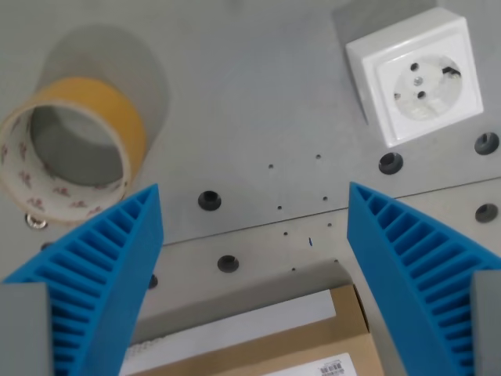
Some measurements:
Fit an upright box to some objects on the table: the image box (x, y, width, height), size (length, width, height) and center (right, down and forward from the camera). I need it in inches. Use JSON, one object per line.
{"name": "white power socket", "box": [346, 8, 137, 138], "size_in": [2.5, 2.4, 2.0], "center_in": [3.9, -2.8, 11.9]}

